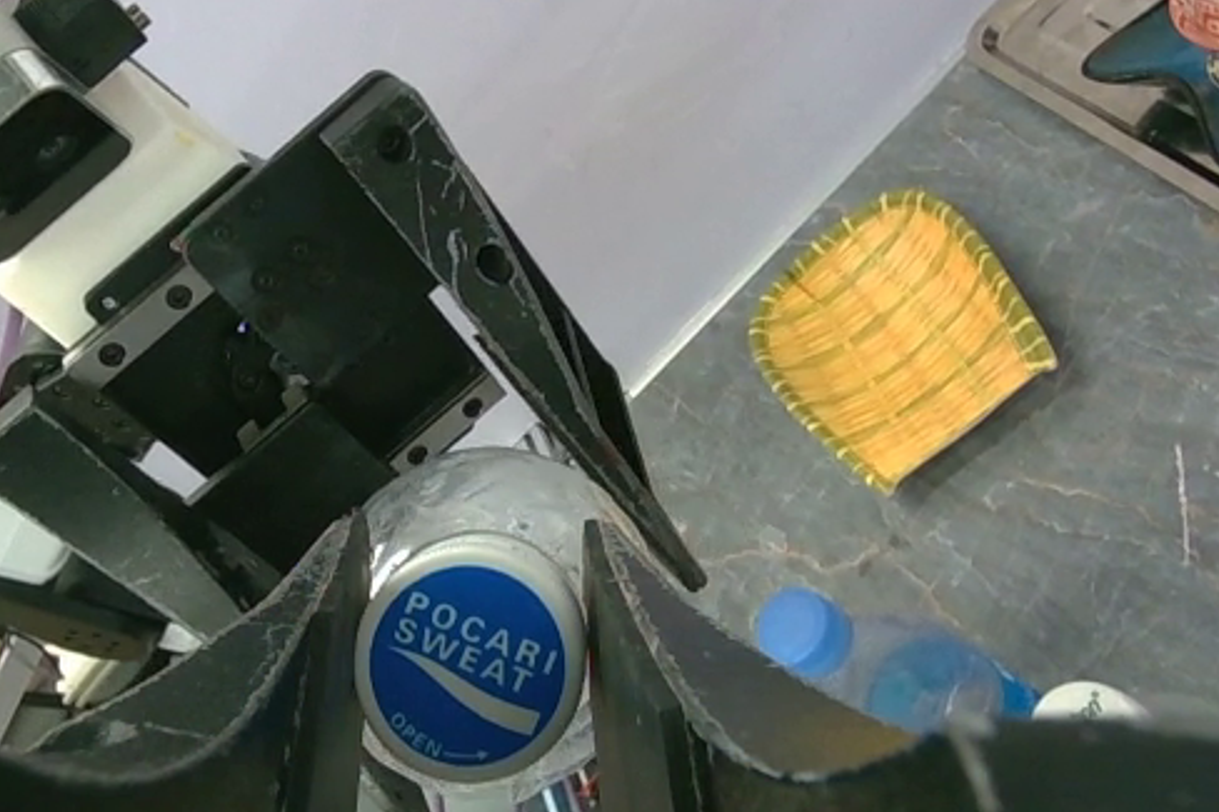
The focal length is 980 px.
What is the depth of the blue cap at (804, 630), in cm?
36.1
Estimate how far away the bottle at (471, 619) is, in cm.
12.5
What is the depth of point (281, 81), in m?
0.70
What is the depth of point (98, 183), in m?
0.21
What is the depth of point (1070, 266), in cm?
60.4
